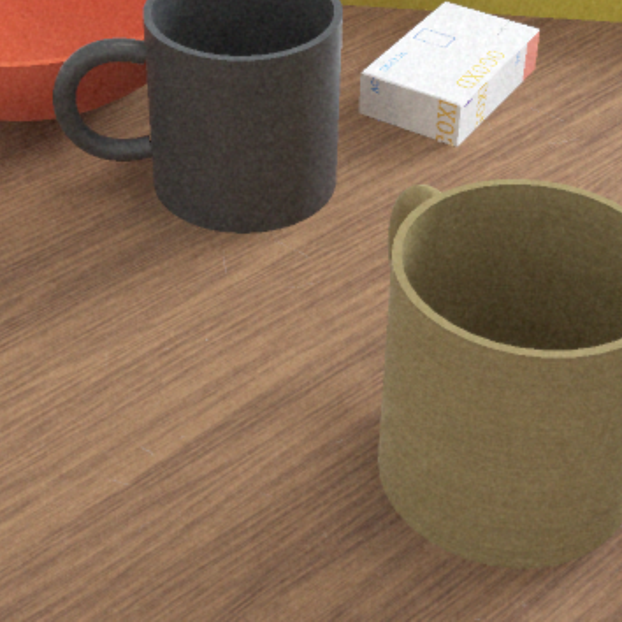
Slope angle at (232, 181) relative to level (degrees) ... 90
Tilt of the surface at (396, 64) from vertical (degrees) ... 90
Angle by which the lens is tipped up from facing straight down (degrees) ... 49
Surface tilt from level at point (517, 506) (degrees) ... 90
